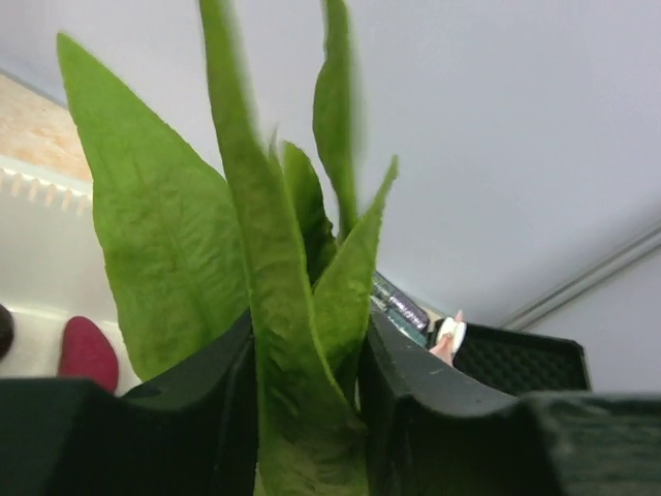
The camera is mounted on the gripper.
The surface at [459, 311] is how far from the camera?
roughly 86.3 cm
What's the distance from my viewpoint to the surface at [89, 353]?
roughly 37.8 cm
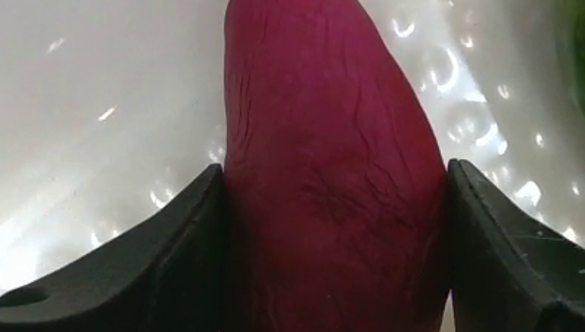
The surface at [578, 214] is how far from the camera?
roughly 18.0 cm
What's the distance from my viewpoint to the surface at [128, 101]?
roughly 16.8 cm
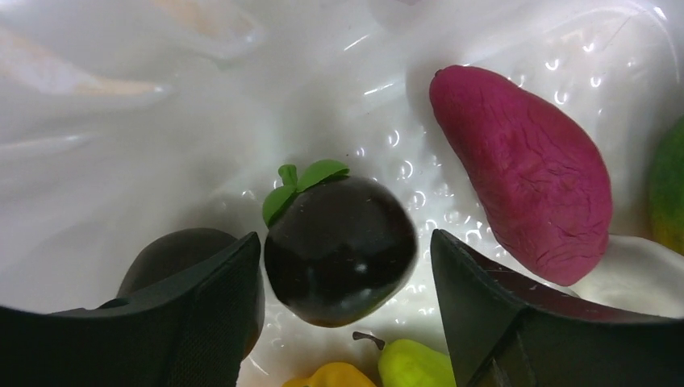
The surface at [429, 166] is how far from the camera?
roughly 17.9 cm
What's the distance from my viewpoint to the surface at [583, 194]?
roughly 13.6 cm
